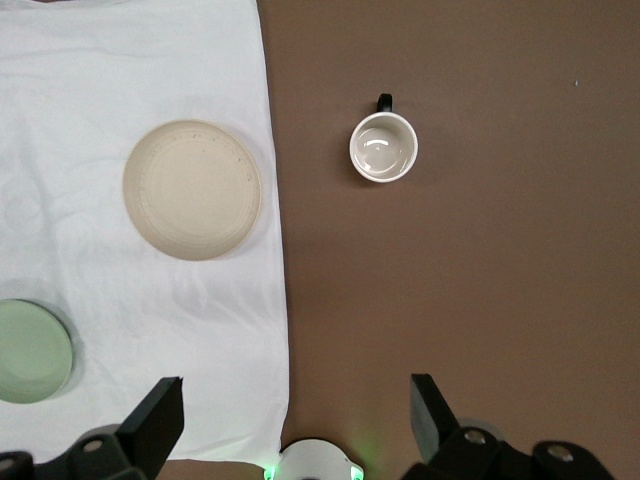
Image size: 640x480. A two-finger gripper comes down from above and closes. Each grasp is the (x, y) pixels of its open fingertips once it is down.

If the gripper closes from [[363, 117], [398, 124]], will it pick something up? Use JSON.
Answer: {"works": false, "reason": "finger_hits_object"}

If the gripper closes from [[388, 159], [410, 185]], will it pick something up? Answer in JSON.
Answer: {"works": true}

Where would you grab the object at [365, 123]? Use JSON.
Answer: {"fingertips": [[392, 148], [425, 140]]}

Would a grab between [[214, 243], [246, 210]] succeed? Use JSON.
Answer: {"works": false, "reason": "too_narrow"}

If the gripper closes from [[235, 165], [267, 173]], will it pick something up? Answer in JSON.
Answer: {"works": false, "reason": "slips"}

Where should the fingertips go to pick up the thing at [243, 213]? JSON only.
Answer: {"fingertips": [[199, 212], [211, 263]]}

